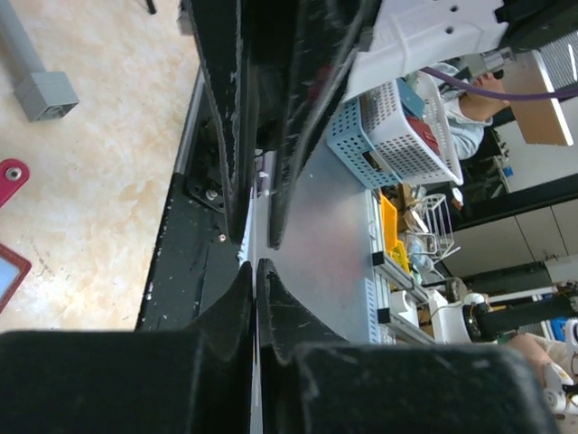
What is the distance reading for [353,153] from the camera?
32.87 inches

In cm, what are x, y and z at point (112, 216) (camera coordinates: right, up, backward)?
(-16.5, 0.0, -35.2)

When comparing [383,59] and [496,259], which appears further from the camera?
[496,259]

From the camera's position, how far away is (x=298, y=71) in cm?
11.4

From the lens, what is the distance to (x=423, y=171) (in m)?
0.846

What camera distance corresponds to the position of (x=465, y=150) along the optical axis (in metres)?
1.778

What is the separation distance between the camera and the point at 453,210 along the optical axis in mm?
4818

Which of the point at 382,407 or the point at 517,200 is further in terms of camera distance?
the point at 517,200

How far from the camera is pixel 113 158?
37.3cm

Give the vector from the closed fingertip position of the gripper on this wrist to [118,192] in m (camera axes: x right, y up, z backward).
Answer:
(-0.154, 0.043, -0.218)

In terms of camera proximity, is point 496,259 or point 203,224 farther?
point 496,259

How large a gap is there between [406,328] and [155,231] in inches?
25.12

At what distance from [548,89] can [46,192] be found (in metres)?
0.953

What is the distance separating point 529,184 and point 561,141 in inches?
161.11

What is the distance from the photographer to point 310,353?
0.033 metres

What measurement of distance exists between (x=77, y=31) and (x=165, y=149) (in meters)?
0.148

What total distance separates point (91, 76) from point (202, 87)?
0.573ft

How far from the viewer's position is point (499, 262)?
14.616 feet

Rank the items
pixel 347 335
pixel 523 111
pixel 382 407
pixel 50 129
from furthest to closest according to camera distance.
pixel 523 111 > pixel 347 335 > pixel 50 129 > pixel 382 407

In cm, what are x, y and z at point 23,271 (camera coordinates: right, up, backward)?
(-19.5, -4.0, -26.9)

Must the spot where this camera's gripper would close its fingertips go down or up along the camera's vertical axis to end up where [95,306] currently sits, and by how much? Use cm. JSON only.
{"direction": "down", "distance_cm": 5.6}

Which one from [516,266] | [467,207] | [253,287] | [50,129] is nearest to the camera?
[253,287]

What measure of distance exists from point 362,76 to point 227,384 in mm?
402

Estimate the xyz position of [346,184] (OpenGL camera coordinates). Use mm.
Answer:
(121, 69, -855)

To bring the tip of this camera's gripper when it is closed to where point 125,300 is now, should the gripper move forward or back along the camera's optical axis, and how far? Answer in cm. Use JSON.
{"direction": "forward", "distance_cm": 18.9}

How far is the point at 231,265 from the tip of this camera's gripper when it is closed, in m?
0.323

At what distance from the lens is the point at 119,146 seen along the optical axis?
1.262 ft
